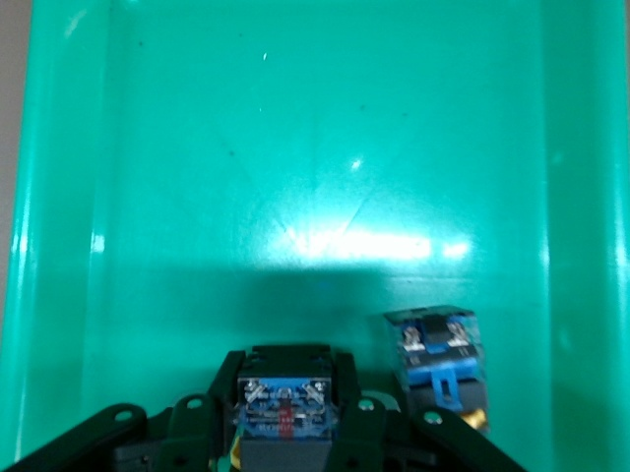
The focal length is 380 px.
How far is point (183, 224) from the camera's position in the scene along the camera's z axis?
0.181m

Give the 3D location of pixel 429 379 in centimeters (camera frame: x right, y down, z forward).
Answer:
(4.1, 5.1, 13.7)

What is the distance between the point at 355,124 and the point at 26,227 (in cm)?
14.7

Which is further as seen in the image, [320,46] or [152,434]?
[320,46]

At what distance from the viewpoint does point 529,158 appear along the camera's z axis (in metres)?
0.176

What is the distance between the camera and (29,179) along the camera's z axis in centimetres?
15.1

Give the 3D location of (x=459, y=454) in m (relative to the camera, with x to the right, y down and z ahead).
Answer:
(0.035, 0.054, 0.094)

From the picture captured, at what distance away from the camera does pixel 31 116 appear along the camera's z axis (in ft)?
0.498

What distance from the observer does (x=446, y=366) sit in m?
0.136

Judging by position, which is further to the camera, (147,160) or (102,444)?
(147,160)

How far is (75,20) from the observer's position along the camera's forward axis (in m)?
0.173

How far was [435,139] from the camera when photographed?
178 millimetres

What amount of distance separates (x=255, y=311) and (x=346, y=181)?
74 mm

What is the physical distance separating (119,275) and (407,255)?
0.445 feet

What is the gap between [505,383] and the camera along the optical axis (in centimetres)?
16.7

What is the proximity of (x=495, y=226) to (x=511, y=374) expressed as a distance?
0.066 metres

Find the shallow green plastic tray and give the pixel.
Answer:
(294, 148)
